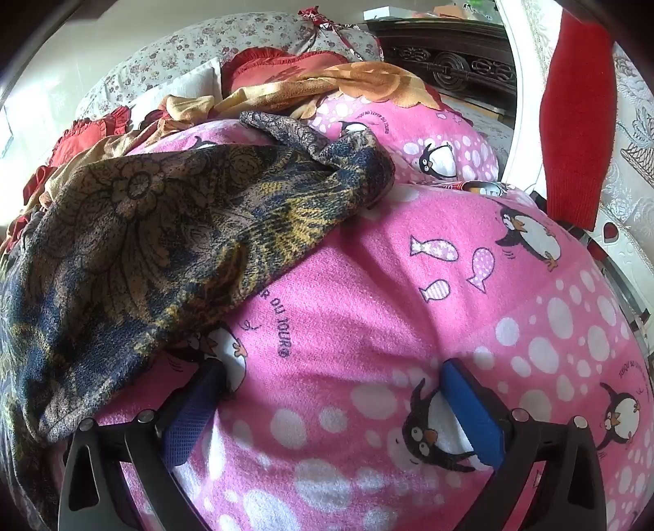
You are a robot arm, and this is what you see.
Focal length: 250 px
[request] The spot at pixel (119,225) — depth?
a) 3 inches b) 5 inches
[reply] a)
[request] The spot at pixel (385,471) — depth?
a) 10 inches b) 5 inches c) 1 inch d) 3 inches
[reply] d)
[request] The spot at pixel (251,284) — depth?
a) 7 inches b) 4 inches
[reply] b)
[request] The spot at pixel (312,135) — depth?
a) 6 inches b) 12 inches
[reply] a)
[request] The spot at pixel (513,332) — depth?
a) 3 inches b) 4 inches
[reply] b)
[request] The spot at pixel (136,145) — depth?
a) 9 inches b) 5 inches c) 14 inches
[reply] a)
